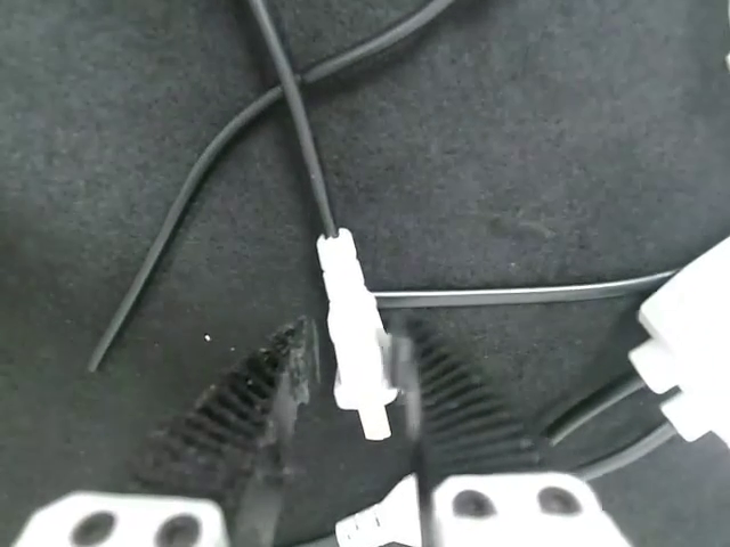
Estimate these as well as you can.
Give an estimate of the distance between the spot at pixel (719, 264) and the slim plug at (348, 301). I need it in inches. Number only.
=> 3.4
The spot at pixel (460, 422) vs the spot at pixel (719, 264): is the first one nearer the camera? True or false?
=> true
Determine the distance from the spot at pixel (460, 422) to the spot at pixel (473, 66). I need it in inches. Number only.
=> 2.9
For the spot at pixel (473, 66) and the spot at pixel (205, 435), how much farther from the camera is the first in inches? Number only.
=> 0.8
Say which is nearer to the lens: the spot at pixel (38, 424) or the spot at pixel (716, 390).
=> spot at pixel (716, 390)
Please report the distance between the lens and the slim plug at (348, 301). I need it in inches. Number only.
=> 4.6
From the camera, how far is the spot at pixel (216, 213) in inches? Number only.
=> 4.9
